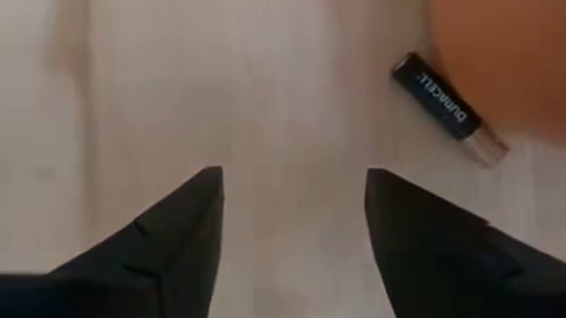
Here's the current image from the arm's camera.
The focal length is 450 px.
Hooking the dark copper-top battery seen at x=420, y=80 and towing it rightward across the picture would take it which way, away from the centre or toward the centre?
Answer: away from the centre
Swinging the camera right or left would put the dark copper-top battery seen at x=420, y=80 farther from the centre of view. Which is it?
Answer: left
